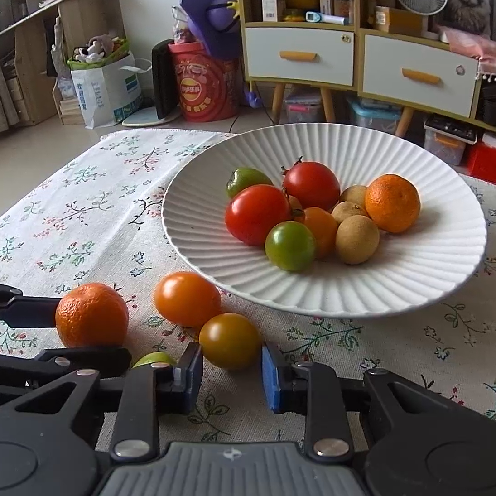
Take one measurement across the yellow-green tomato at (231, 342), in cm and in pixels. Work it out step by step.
True size: about 2.8 cm
Opposite edges: (221, 314), (240, 368)
Apparent size = sqrt((240 - 221)^2 + (368 - 314)^2) = 57 px
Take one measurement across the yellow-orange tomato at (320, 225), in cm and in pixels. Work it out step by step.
True size: about 2.9 cm
Opposite edges: (314, 207), (331, 252)
Apparent size = sqrt((331 - 314)^2 + (252 - 207)^2) = 48 px
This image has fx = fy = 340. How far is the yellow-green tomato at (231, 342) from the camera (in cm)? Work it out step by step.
Distance from the camera = focal length * true size / apparent size = 340 * 2.8 / 57 = 16.7 cm
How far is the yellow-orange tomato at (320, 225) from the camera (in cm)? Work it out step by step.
Distance from the camera = focal length * true size / apparent size = 340 * 2.9 / 48 = 20.5 cm
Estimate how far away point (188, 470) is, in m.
0.050
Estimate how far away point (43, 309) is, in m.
0.168
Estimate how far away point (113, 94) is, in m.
1.322
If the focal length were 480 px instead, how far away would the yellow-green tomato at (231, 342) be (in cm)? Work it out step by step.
Distance from the camera = focal length * true size / apparent size = 480 * 2.8 / 57 = 23.6 cm
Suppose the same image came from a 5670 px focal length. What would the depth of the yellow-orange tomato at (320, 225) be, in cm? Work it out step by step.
Distance from the camera = focal length * true size / apparent size = 5670 * 2.9 / 48 = 342.6 cm
